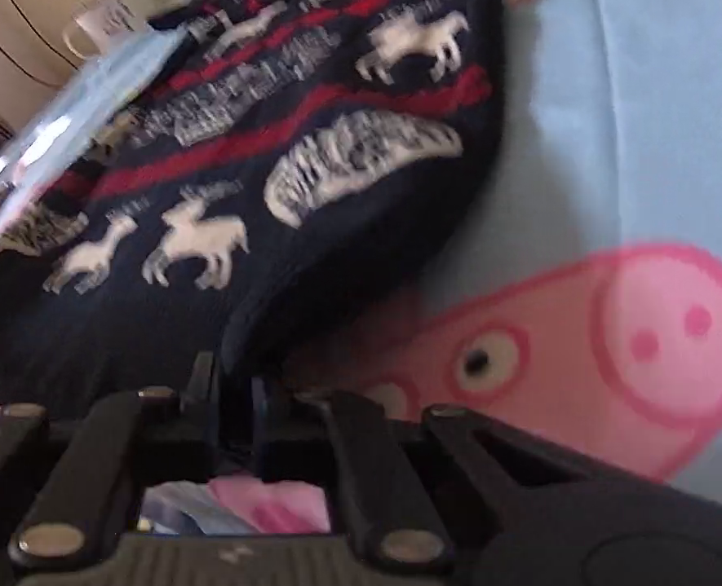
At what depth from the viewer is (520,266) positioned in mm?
165

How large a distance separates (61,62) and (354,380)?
895 mm

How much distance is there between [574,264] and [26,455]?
13.6 cm

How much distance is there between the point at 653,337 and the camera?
0.130 metres

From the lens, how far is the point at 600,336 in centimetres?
13.9

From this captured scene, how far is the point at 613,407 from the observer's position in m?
0.127

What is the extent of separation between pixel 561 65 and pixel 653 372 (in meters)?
0.125

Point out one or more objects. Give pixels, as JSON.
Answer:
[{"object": "sweater", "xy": [287, 156]}]

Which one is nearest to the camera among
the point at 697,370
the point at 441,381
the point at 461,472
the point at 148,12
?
the point at 461,472

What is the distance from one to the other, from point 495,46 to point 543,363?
14.1 cm

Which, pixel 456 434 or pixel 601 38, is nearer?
pixel 456 434

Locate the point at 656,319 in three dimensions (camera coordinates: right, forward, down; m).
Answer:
(0.071, 0.132, 0.008)

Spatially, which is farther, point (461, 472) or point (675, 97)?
point (675, 97)

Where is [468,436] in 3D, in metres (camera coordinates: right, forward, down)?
(0.016, 0.087, 0.021)

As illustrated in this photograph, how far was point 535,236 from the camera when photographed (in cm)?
16.9

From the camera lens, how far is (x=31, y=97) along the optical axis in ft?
2.887

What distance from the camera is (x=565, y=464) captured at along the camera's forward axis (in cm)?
7.9

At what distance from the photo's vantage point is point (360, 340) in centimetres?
17.3
